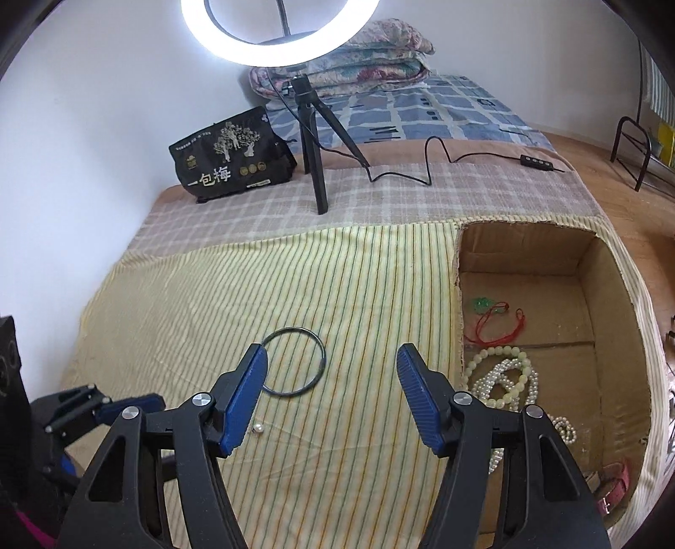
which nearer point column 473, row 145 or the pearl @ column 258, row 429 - The pearl @ column 258, row 429.
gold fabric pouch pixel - No gold fabric pouch in this image.
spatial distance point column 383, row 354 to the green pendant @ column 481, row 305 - 99 mm.
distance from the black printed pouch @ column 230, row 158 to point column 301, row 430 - 440 mm.
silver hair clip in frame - 0.
